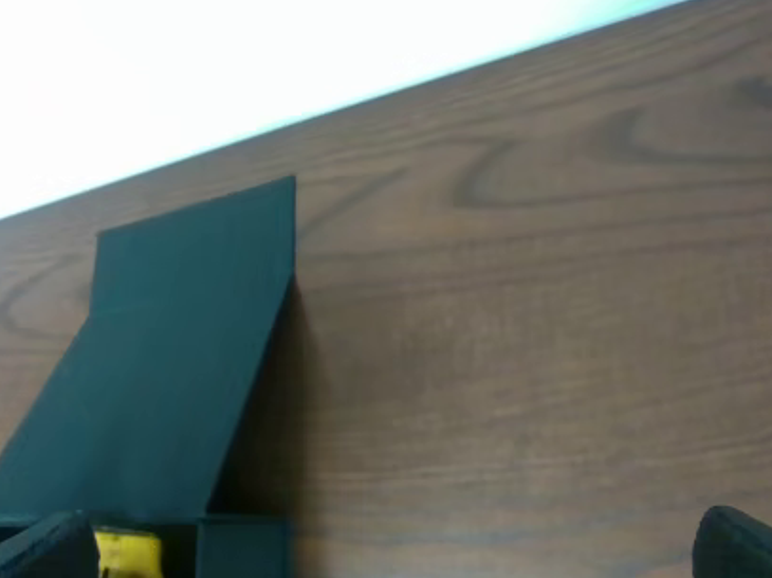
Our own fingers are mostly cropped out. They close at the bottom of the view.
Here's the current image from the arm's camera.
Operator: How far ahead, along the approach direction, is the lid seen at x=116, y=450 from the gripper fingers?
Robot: About 24 cm
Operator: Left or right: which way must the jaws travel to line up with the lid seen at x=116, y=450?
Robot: Left
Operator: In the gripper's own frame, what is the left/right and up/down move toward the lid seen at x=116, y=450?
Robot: 17 cm to the left, then 15 cm down
